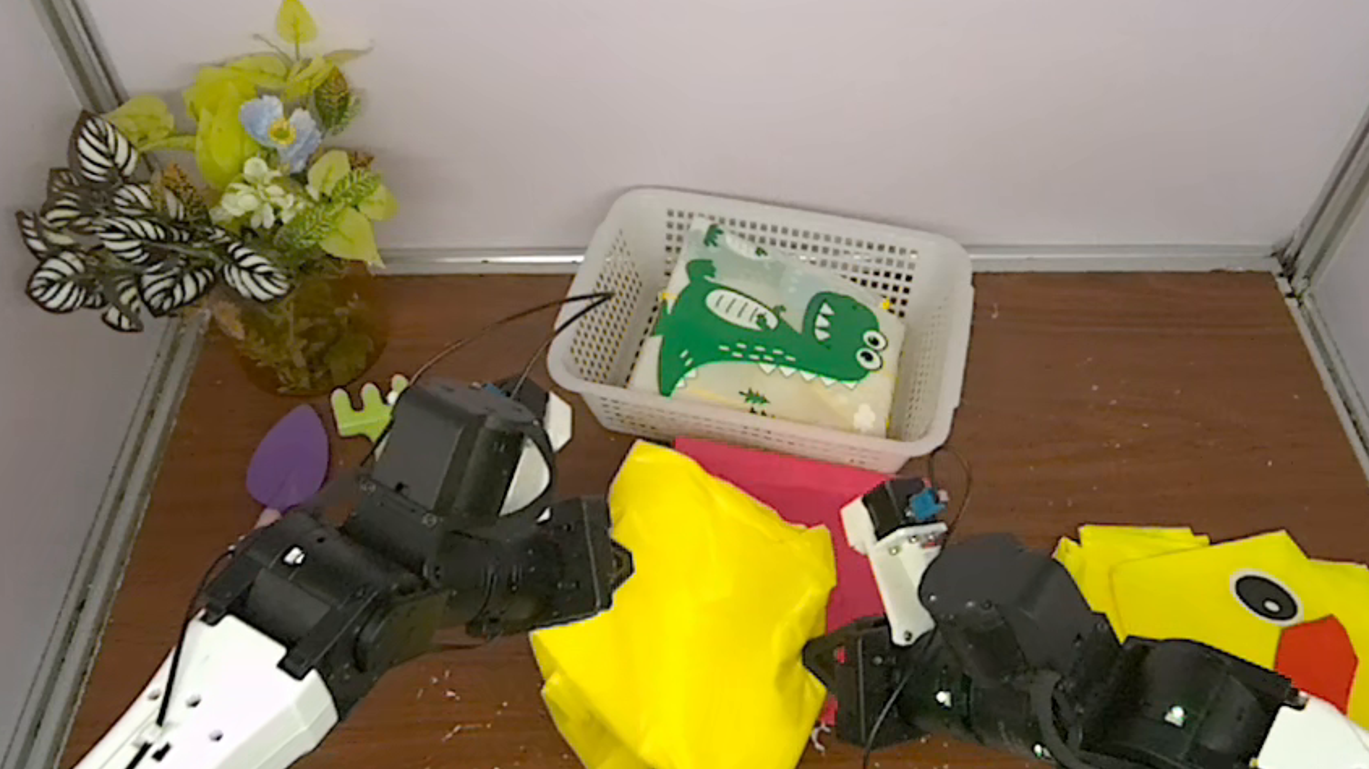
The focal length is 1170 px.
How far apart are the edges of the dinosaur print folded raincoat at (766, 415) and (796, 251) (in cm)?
18.0
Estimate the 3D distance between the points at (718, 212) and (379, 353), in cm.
36.2
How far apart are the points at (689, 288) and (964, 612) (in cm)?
58.7
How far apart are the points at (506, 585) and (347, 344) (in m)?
0.60
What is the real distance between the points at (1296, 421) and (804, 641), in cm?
64.3
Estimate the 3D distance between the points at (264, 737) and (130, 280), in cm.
55.2
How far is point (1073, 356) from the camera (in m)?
1.16
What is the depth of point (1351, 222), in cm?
118.6
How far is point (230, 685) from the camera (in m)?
0.48
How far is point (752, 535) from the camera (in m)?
0.77
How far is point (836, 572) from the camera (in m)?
0.74
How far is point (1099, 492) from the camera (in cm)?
105.5
